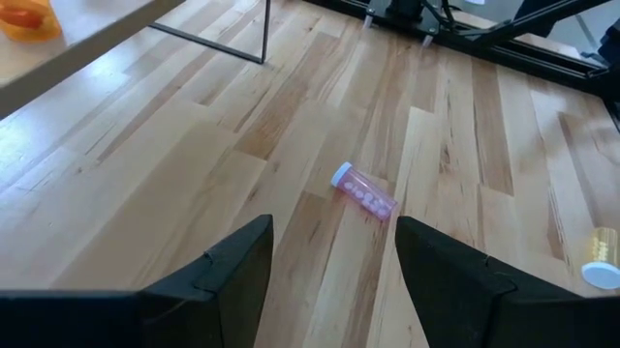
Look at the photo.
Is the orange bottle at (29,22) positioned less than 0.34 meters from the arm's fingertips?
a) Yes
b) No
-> a) Yes
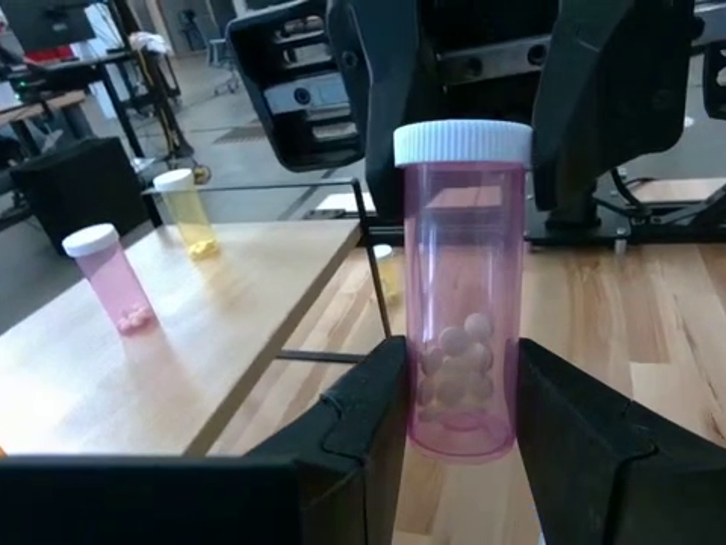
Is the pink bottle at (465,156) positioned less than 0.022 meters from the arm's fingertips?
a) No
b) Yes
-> a) No
